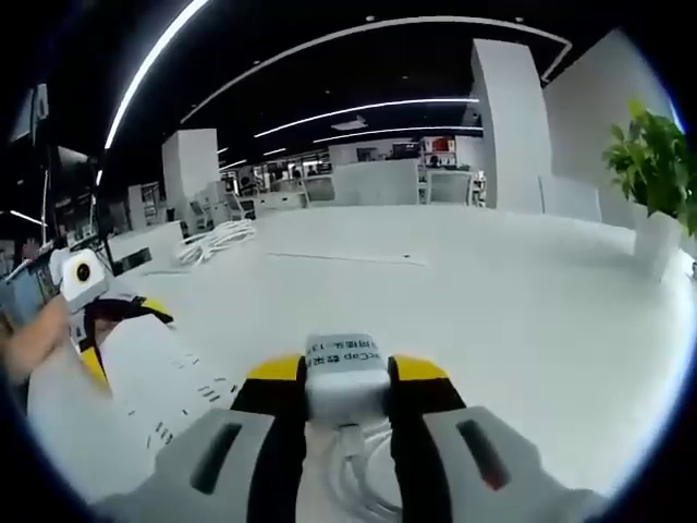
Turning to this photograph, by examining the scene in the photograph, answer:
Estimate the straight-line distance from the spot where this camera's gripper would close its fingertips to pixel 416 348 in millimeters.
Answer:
58

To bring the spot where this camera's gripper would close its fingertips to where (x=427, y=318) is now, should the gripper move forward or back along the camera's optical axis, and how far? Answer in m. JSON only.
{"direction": "forward", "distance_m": 0.071}

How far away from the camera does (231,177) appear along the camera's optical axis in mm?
4495

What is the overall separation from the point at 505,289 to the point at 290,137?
5.15 m

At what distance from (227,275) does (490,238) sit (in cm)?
50.2

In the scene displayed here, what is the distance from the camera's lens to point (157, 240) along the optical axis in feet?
5.20

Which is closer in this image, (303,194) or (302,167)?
(303,194)

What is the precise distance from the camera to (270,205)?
2.71m

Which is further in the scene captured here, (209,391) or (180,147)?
(180,147)

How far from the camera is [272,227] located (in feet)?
2.36

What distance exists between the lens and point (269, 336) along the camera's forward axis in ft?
0.64

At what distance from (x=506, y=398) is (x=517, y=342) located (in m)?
0.06

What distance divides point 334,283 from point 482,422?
247 millimetres

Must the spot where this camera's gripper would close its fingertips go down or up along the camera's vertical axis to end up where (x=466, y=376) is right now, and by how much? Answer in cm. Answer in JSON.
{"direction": "down", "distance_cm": 2.5}

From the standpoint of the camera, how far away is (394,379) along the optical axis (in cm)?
8.4

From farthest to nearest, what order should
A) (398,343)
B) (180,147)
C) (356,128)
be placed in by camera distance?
(356,128) → (180,147) → (398,343)

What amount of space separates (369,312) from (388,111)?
5008 millimetres

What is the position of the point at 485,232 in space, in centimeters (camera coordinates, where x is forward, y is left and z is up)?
(43.9, -30.2, 5.9)

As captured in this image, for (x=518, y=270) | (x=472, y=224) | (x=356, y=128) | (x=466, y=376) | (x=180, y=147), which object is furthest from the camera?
(x=356, y=128)

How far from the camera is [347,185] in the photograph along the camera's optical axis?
4.071 feet

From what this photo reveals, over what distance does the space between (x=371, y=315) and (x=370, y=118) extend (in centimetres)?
504.2

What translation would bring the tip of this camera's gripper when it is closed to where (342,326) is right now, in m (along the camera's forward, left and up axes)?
(0.075, 0.016, -0.005)

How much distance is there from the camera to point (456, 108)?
349.3 centimetres

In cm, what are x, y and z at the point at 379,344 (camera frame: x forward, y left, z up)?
(17.4, -2.5, -6.8)

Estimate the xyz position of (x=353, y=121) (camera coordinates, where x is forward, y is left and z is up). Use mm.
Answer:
(4223, -120, 2901)

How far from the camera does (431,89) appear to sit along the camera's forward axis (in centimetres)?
307.9

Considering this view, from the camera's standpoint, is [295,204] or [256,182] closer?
[295,204]
